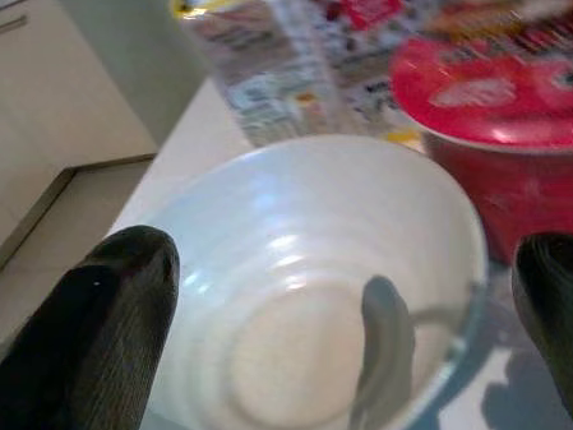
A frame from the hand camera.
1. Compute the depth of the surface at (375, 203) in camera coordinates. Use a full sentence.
From the lens, the surface at (375, 203) is about 20.9 centimeters away.
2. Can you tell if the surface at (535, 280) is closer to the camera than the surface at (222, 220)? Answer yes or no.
Yes
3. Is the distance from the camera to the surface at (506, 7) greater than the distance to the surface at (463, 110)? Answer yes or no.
Yes
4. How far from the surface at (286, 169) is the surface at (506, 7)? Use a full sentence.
The distance separating the surface at (506, 7) and the surface at (286, 169) is roughly 11.8 centimeters.
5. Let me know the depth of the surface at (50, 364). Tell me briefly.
The camera depth at the surface at (50, 364) is 6.2 centimeters.
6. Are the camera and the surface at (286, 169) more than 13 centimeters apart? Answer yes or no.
Yes
